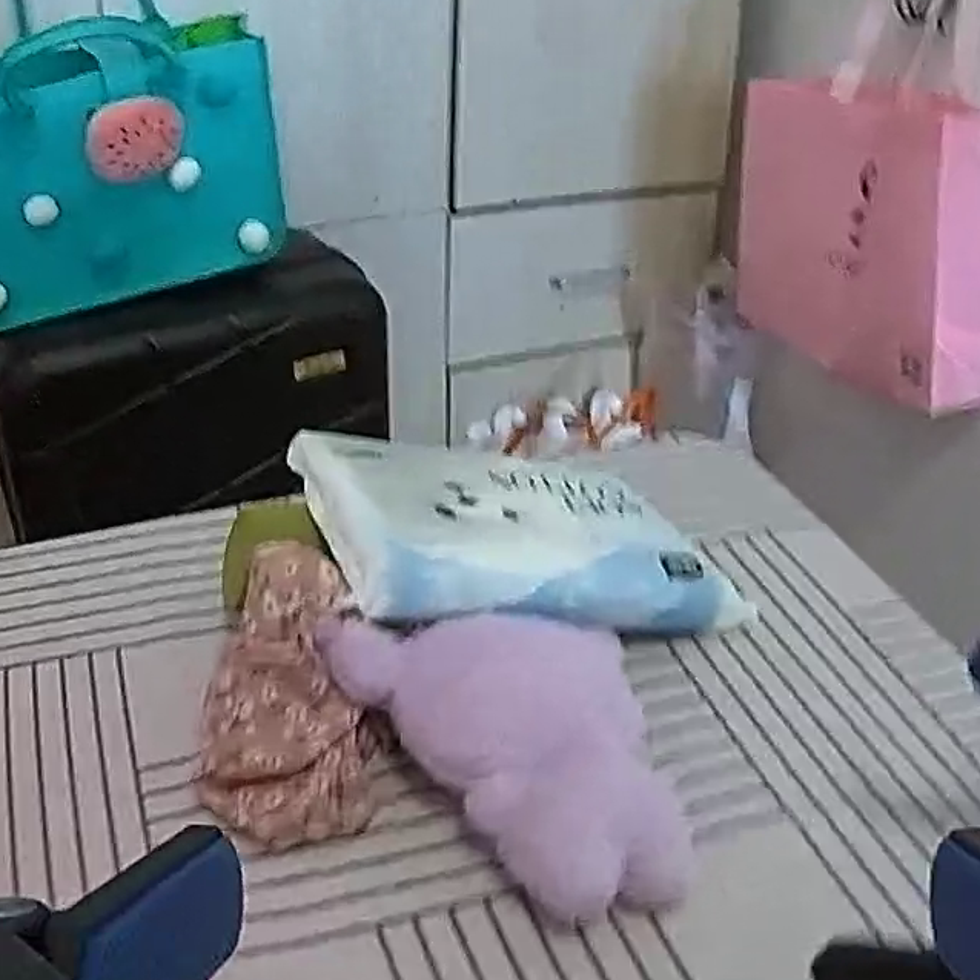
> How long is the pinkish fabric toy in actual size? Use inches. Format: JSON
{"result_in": 4.0}
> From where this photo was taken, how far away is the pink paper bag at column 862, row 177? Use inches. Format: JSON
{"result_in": 37.9}
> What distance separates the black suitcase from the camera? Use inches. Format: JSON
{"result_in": 35.0}
